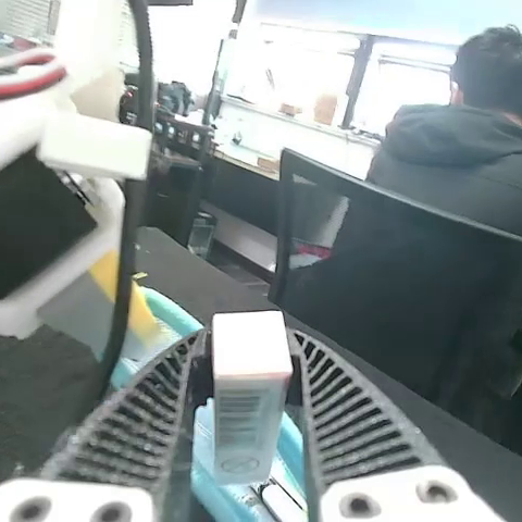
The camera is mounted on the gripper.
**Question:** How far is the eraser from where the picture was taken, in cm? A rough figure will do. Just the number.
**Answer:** 12

